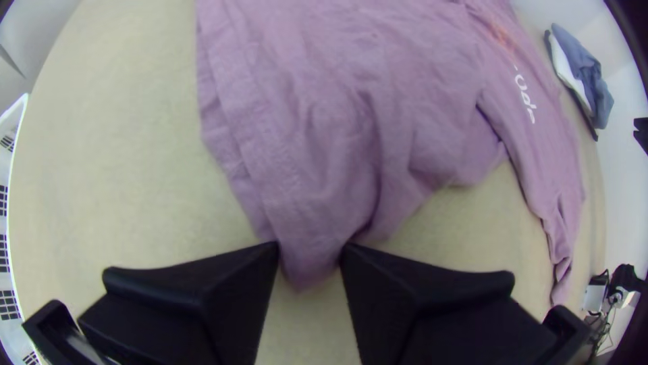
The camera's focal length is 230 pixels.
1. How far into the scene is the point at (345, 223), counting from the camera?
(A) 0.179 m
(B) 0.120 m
(B) 0.120 m
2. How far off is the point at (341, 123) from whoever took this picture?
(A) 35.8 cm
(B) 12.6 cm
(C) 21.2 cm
(B) 12.6 cm
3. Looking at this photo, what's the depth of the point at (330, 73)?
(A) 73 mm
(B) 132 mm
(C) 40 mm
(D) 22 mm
(B) 132 mm
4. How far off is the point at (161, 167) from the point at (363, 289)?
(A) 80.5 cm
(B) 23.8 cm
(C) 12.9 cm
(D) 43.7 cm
(C) 12.9 cm
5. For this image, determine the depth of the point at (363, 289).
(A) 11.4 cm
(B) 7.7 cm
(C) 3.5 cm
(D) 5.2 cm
(B) 7.7 cm
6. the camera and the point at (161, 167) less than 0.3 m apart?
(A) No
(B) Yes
(B) Yes
